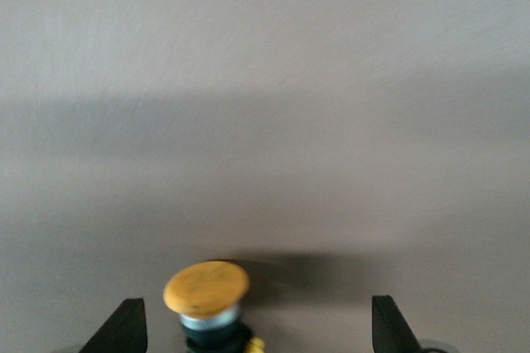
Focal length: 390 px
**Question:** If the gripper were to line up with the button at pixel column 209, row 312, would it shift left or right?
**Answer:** Left.

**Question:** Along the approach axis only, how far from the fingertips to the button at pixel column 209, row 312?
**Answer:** 0.009 m.

